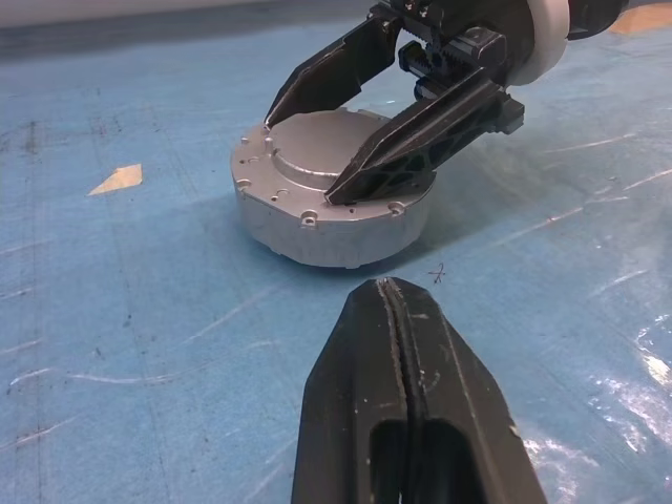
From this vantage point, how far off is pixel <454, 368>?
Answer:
roughly 2.7 inches
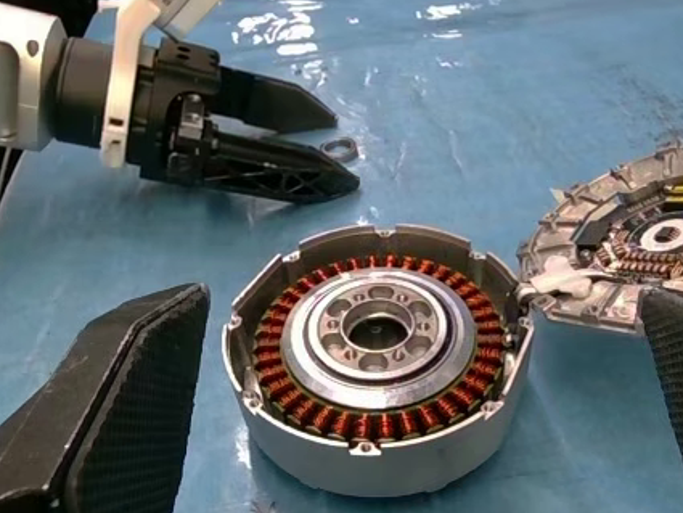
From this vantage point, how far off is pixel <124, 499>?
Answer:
roughly 2.7 inches
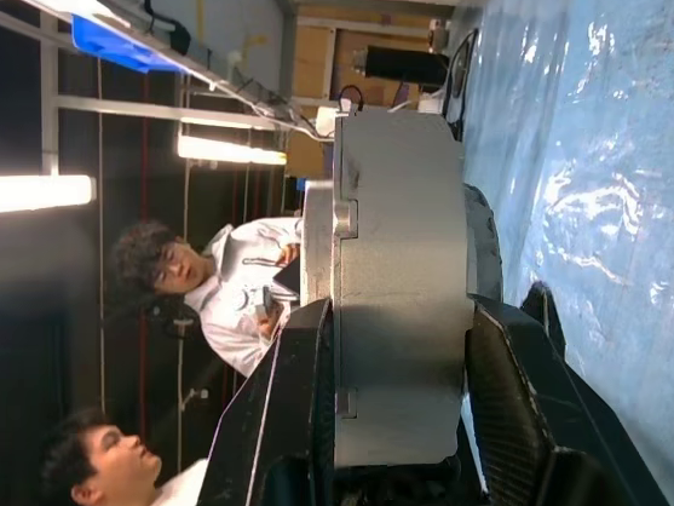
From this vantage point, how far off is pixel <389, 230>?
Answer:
roughly 3.5 inches
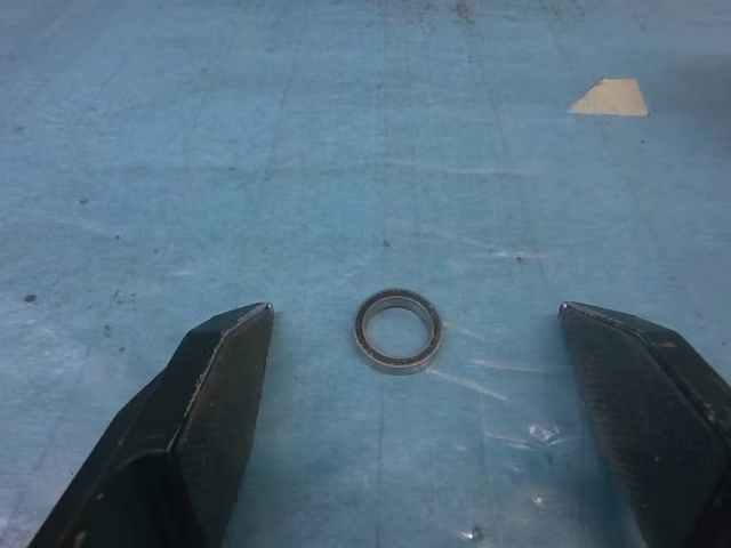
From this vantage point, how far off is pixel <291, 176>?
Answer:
roughly 5.8 inches
